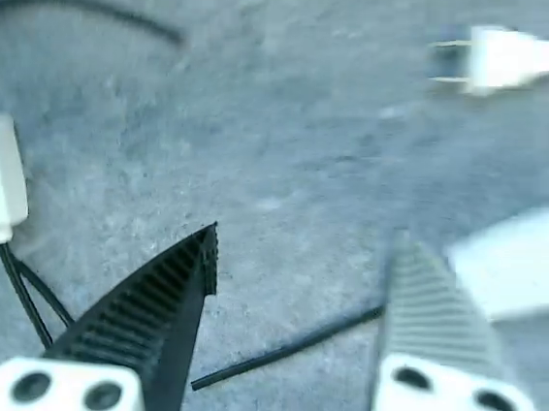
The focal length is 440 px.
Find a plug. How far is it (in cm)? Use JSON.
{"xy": [496, 59], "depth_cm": 15.8}
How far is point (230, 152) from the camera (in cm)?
19.2
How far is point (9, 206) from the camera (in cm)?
19.3
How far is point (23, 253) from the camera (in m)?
0.223
